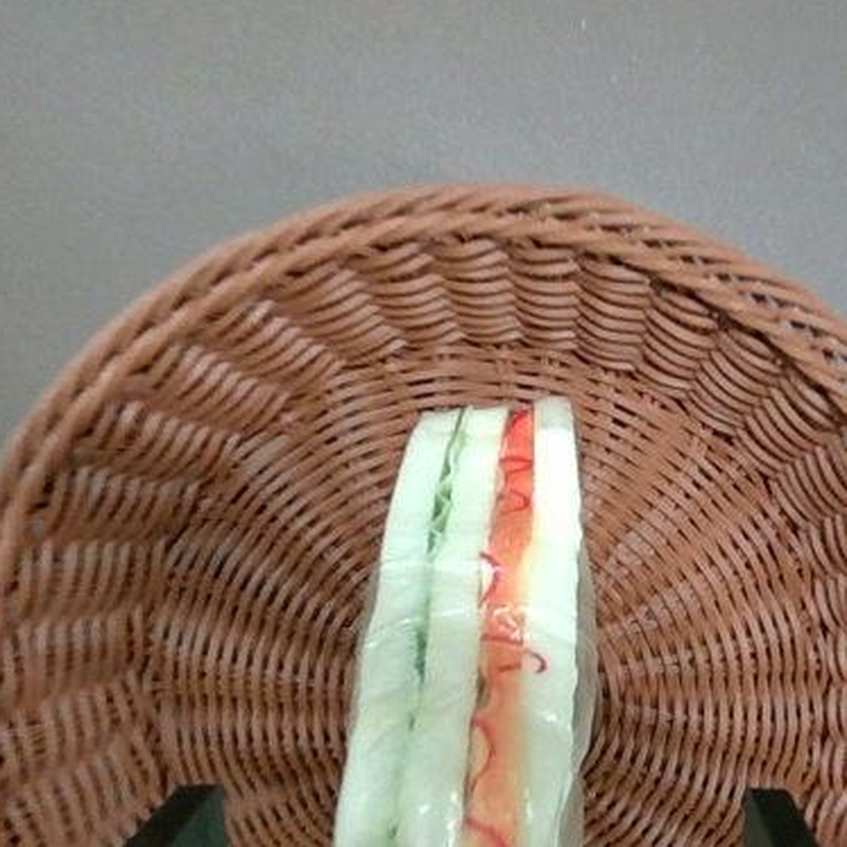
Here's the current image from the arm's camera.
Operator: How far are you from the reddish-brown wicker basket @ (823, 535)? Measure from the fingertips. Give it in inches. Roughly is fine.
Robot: around 6in
